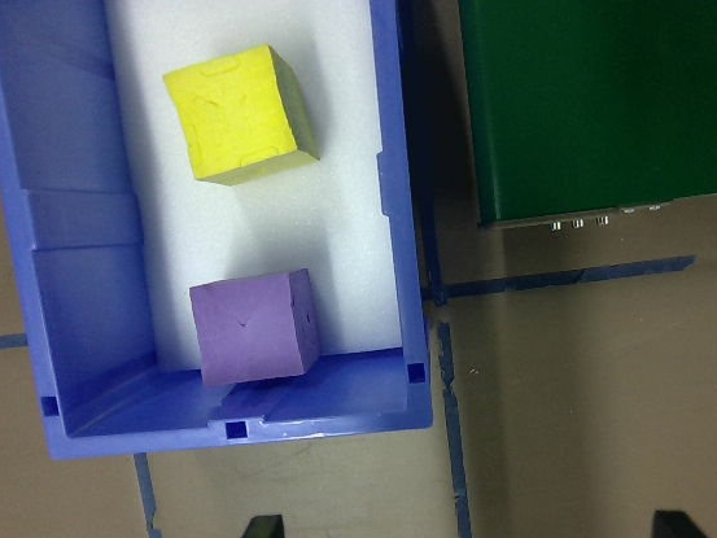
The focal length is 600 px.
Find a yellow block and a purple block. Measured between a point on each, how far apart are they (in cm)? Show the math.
Yellow block: pixel (239, 114), depth ≈ 32.8 cm
Purple block: pixel (256, 328), depth ≈ 34.7 cm
Gap in the image plane ≈ 11.8 cm
Depth gap = 34.7 - 32.8 = 1.9 cm
Straight-line distance = √(gap in the image plane² + depth gap²) = √(11.8² + 1.9²) = 12.0 cm
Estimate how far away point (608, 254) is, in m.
0.426
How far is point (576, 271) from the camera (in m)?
0.428
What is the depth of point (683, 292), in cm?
42.9
